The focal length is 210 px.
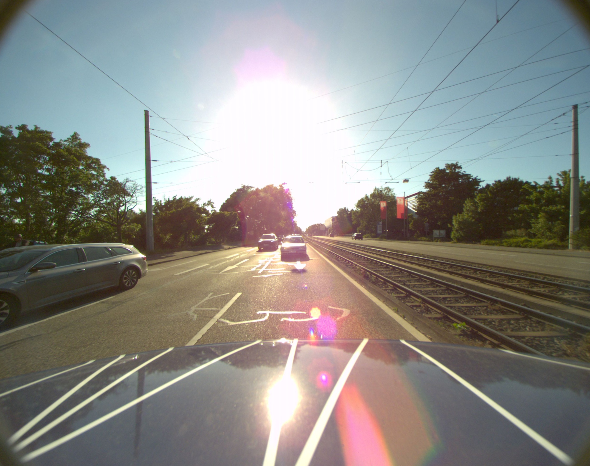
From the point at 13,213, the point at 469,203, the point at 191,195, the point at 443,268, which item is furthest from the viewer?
the point at 191,195

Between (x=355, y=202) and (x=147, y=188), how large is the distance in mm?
55354

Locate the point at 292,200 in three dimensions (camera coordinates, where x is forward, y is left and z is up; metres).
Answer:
(68.02, 1.28, 11.36)

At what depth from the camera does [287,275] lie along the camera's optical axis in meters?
8.39

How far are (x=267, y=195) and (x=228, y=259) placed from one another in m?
41.3

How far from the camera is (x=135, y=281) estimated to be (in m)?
6.54

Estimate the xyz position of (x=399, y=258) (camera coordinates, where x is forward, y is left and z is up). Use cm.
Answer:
(1397, -700, -157)

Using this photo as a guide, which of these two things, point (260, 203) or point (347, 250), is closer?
point (347, 250)

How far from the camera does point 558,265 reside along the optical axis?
10.4 m

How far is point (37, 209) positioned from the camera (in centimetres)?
1292

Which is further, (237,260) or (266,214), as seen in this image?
(266,214)

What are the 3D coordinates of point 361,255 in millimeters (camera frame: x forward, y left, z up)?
(15600, -4939, -1528)

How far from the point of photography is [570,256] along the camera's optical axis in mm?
13791

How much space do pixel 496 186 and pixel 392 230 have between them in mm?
31573

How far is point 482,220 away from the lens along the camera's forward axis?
27872 mm

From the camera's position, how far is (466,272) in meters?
9.01

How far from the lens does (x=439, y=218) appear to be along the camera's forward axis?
36.7 metres

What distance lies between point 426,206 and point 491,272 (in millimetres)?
36551

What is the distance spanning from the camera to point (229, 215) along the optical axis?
3106cm

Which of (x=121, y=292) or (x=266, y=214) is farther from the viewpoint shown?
(x=266, y=214)

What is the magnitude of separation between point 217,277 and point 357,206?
2262 inches

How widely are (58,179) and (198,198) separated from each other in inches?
1371

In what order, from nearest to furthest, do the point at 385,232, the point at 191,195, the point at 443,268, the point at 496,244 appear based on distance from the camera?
1. the point at 443,268
2. the point at 496,244
3. the point at 191,195
4. the point at 385,232
